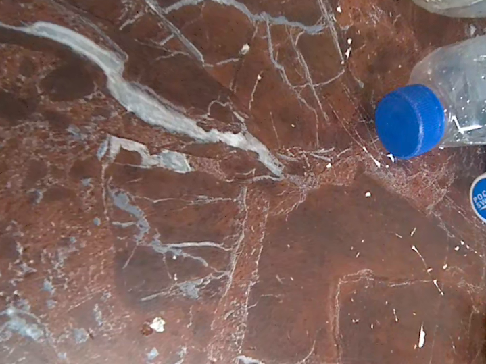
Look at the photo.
[request] Considering only horizontal position, should the blue cap at (409,115) be moved right or left to be centred in the frame?
[reply] Left.
[request] Quick one: the blue cap at (409,115) narrower than 0.021 meters?
[reply] No.
